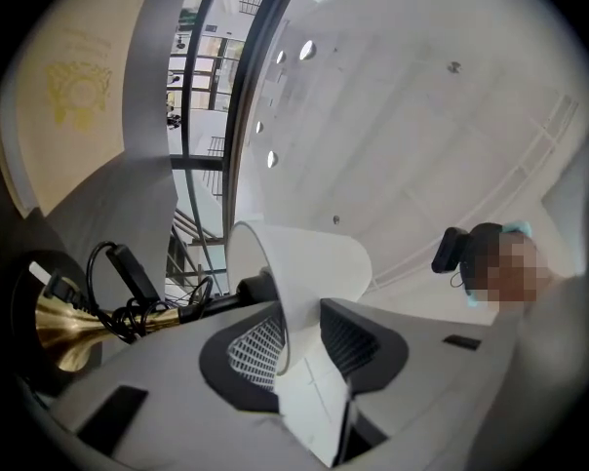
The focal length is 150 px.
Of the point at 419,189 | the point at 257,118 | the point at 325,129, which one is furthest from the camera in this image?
the point at 257,118

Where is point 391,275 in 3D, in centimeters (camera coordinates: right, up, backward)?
(170.9, -72.7, -228.7)

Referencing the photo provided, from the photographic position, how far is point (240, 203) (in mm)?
4396

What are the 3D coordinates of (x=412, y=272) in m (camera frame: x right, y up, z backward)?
(1.871, -0.617, -1.951)

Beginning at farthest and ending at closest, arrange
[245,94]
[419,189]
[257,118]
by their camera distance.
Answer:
[257,118] → [419,189] → [245,94]

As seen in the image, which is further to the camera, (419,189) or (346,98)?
(346,98)

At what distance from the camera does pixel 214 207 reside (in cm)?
266.8

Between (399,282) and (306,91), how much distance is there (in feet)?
20.912

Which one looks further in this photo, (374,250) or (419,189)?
(374,250)

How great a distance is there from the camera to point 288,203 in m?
4.934

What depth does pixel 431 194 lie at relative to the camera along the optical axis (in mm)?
1706

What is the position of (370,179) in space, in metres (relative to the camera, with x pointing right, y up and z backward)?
(1.554, 1.134, -2.694)

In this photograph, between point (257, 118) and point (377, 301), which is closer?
point (377, 301)

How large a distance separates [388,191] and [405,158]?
2.208 feet

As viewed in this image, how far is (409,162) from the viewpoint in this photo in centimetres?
194.2

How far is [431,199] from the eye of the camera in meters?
1.715

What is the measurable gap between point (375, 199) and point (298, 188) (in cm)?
305.0

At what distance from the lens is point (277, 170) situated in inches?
222.19

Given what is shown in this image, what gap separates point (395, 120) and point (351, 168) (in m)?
1.384

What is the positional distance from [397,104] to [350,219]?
262.7 centimetres

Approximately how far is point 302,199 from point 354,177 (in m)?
2.214

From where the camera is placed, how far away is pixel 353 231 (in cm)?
322.3

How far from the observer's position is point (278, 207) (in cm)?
470.9
